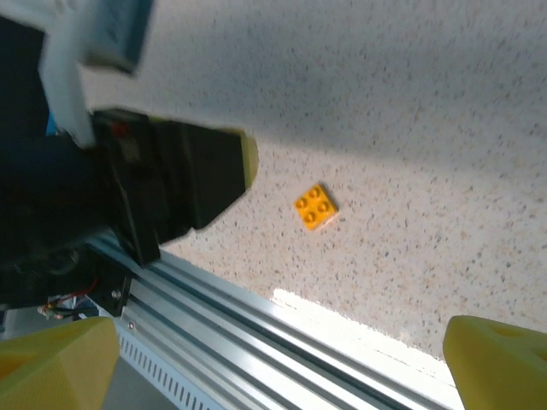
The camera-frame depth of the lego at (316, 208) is 299 millimetres.
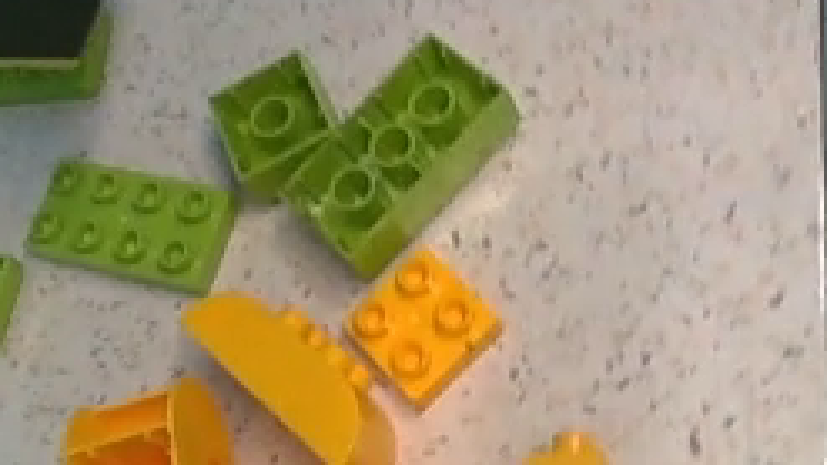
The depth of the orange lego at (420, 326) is 346 millimetres.
